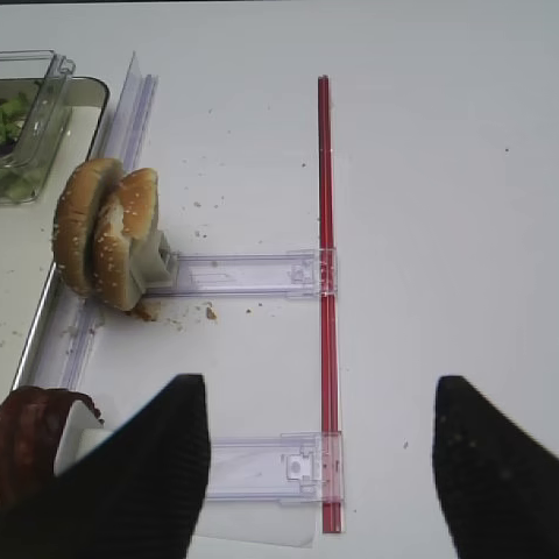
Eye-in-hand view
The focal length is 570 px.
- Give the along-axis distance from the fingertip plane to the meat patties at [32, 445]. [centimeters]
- 12.5cm
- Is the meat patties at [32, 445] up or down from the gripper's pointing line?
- down
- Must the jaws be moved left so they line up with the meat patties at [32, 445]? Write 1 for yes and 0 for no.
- 1
